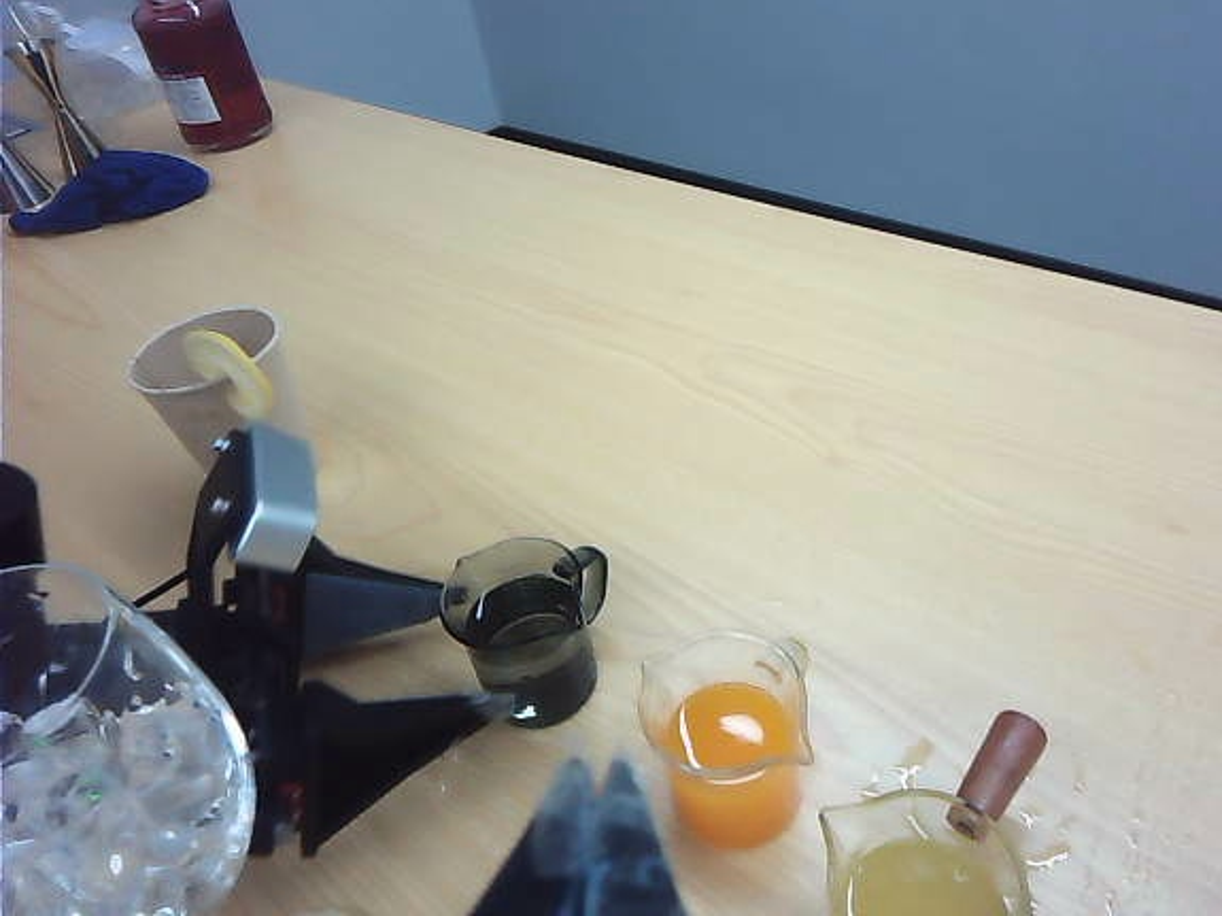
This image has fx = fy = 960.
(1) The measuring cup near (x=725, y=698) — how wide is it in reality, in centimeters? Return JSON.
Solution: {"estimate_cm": 5.8}
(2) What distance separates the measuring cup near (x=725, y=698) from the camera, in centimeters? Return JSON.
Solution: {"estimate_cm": 36.5}
